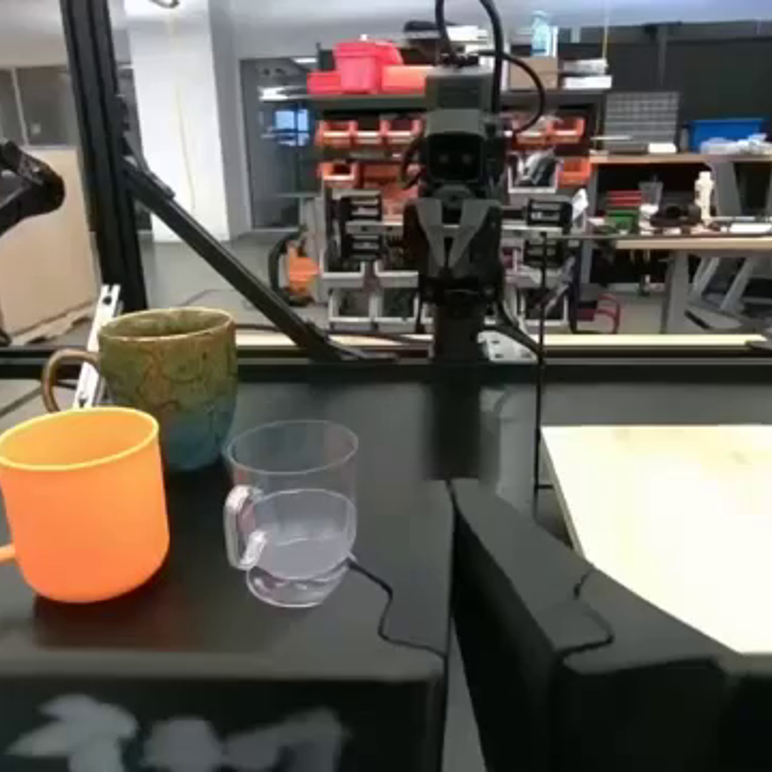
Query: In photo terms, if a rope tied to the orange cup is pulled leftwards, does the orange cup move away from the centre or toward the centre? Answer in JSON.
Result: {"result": "away from the centre"}
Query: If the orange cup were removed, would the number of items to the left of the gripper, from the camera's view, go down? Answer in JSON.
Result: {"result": "yes"}
